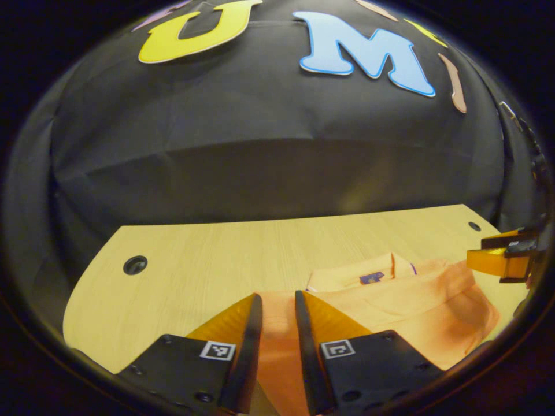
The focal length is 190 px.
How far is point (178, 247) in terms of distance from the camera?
0.323 m

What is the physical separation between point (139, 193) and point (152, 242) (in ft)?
0.511

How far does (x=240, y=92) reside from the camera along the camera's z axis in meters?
0.296

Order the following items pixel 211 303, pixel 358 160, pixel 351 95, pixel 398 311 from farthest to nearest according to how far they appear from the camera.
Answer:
pixel 358 160 > pixel 351 95 > pixel 211 303 > pixel 398 311

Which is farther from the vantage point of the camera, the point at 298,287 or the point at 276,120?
the point at 276,120

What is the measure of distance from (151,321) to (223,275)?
0.148 m

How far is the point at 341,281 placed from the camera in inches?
9.55

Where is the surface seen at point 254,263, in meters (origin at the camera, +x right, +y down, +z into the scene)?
(-0.038, 0.105, 0.292)

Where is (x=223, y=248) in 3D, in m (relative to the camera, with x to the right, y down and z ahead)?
(-0.100, 0.086, 0.325)

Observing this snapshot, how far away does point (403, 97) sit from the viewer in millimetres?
295

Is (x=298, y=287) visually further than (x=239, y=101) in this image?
No

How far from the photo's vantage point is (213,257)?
30.1 centimetres

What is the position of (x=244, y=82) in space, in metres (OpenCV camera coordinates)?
(-0.066, -0.288, 0.287)

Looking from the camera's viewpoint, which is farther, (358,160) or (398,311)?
(358,160)

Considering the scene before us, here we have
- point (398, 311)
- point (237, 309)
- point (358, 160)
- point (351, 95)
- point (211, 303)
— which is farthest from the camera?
point (358, 160)

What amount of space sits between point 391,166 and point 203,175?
442 mm

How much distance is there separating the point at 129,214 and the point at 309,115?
53.2 centimetres

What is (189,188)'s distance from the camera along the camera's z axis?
378mm

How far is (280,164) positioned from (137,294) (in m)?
0.387

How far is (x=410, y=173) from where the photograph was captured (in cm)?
40.4

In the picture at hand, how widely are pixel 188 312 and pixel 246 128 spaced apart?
1.213ft

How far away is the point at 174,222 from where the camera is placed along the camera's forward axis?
16.53 inches

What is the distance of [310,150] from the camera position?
35.7 cm
